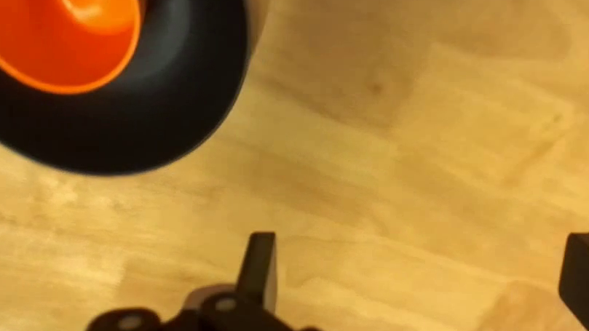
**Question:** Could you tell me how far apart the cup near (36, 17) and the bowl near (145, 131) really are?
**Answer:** ~88 mm

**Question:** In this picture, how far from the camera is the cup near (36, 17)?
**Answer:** ~325 mm

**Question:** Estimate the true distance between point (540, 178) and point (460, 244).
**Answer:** ~84 mm

